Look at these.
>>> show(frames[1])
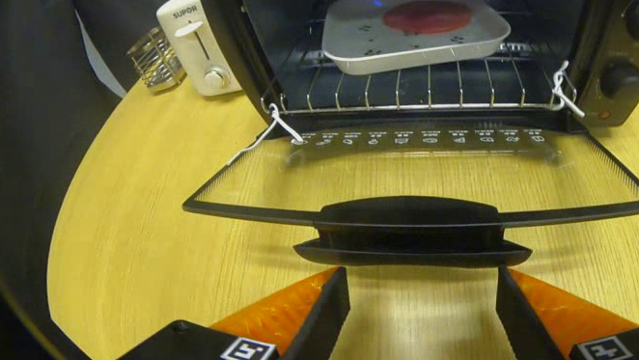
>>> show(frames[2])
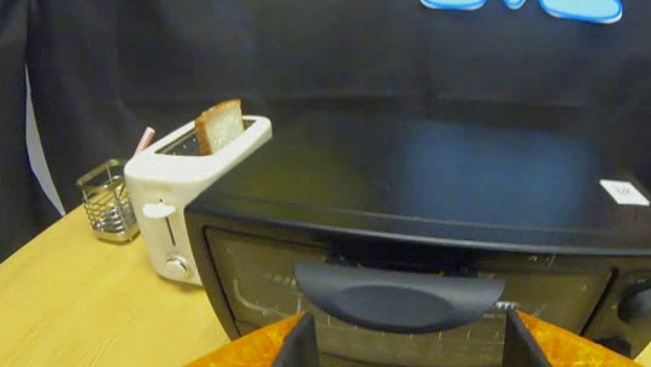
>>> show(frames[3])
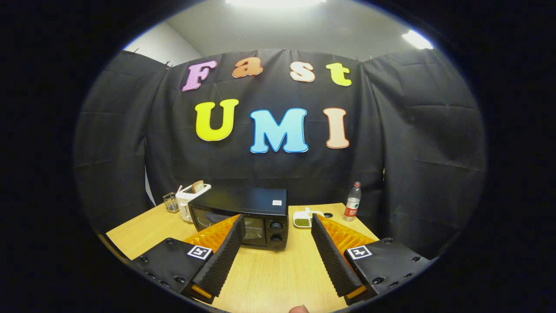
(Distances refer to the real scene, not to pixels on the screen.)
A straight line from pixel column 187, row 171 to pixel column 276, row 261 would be 0.91 m long.
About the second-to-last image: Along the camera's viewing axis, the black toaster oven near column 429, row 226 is 0.20 m out.
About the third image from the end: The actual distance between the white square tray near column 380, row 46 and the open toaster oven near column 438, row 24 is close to 0.06 m.
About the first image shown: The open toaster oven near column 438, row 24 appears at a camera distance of 0.22 m.
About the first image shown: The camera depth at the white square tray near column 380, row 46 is 0.22 m.
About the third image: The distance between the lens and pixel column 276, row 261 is 0.32 m.
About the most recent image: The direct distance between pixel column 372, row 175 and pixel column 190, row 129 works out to 1.35 m.
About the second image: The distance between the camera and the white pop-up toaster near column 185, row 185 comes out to 0.32 m.
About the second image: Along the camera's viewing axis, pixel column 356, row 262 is 0.20 m out.
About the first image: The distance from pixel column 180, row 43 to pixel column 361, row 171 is 0.24 m.
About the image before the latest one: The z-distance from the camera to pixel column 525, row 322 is 0.12 m.
